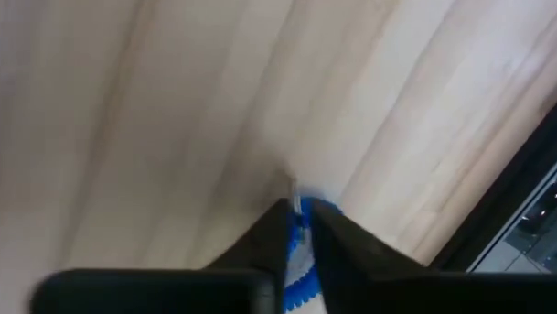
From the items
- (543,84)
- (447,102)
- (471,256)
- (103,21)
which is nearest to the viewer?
(103,21)

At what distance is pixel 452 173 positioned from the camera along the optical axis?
16.4 centimetres

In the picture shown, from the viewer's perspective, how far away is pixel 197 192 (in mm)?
93

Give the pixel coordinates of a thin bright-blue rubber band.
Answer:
[297,266]

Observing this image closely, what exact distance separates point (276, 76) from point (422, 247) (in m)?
0.167

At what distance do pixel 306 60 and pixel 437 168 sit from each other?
4.14 inches

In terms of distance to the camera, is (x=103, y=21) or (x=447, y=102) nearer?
(x=103, y=21)

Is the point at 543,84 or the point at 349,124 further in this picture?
the point at 543,84

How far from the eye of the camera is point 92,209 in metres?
0.080

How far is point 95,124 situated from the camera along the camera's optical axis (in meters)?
0.070

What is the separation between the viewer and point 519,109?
0.537ft

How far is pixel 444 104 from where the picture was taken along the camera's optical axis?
0.425 ft

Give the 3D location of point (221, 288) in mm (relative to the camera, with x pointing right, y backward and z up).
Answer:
(-6, -33, -15)

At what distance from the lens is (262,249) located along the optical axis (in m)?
0.066

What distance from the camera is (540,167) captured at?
0.184 metres

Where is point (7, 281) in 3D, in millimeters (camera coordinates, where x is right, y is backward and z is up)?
(-73, -79, -34)

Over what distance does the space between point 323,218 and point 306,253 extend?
4.7cm

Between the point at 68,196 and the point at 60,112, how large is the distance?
2.3 centimetres
